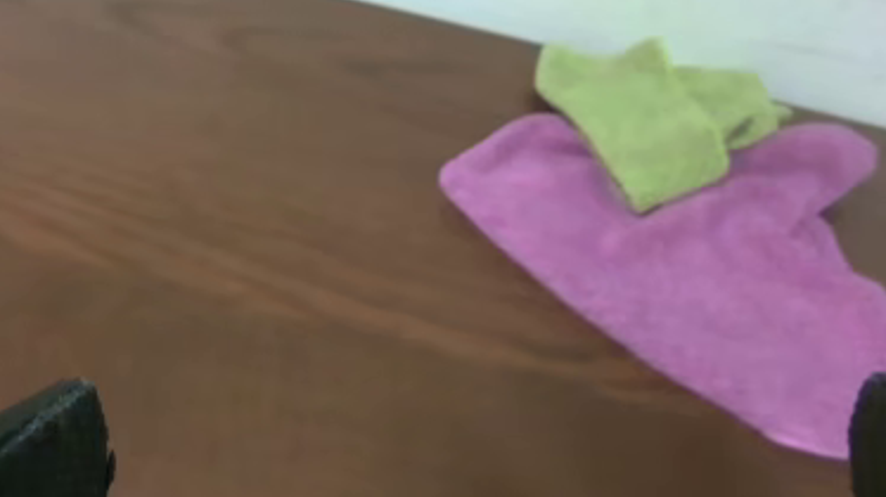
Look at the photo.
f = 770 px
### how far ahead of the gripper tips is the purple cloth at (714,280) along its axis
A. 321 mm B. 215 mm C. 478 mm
A

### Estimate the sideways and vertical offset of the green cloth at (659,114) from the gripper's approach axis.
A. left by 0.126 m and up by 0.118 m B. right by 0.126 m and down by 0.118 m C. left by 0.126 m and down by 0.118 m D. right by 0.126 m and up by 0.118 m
B

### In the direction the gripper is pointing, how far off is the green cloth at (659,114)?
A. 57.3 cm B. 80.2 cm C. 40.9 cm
C

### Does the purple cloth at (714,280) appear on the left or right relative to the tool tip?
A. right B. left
A

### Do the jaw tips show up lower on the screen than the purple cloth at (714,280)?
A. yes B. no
A

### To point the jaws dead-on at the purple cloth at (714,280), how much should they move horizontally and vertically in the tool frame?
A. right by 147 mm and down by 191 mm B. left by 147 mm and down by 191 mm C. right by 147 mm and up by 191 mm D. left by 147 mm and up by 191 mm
A

